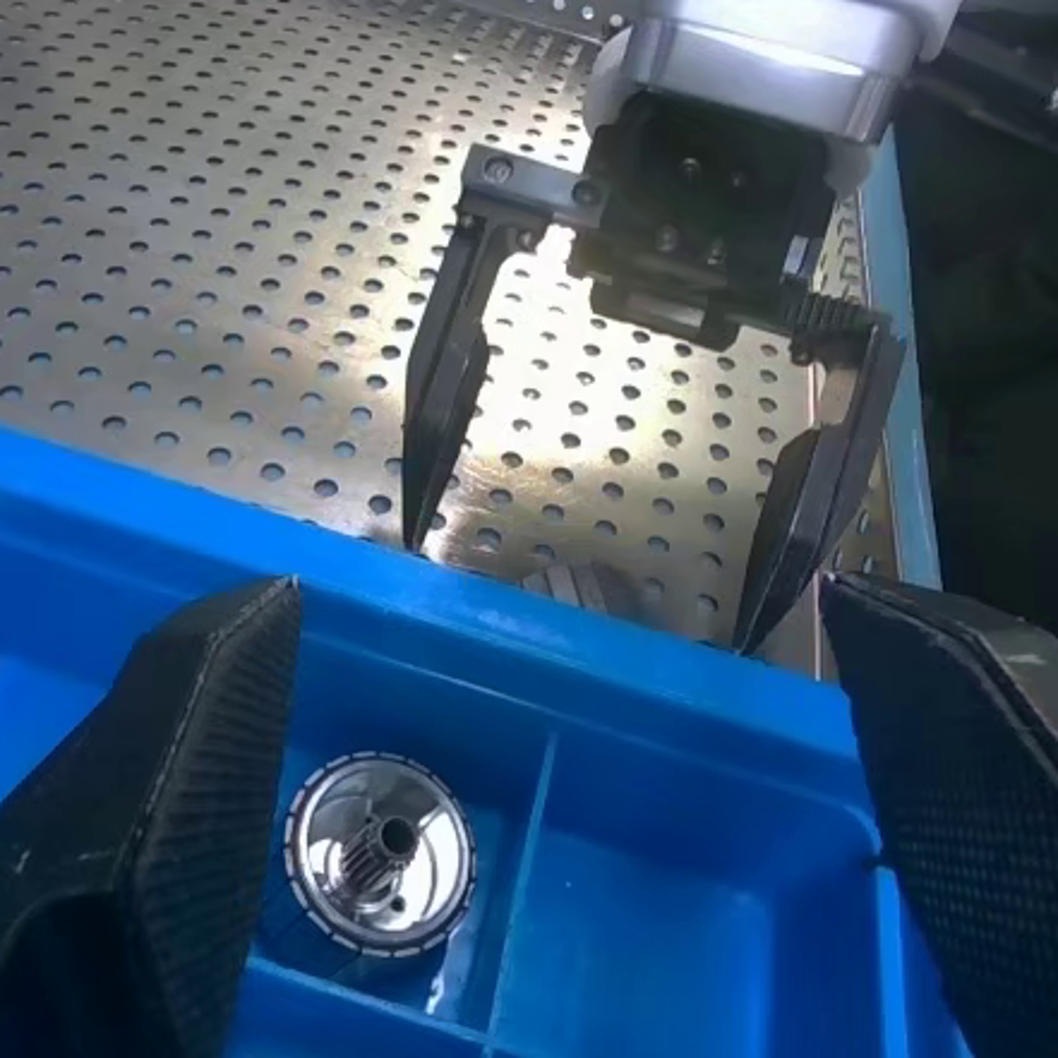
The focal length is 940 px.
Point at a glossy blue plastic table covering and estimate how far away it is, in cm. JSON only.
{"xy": [684, 922], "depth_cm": 17.8}
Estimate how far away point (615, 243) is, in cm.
18.9
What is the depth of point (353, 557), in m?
0.163
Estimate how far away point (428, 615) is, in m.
0.158
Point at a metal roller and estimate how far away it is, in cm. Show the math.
Position in the image: (375, 893)
Edge pixels: (283, 847), (472, 891)
Span in the image = √((472 - 283)² + (891 - 847)²) = 194 px
True span ≈ 3.3 cm
Depth = focal length · true span / span in the image = 940 · 3.3 / 194 = 16.0 cm
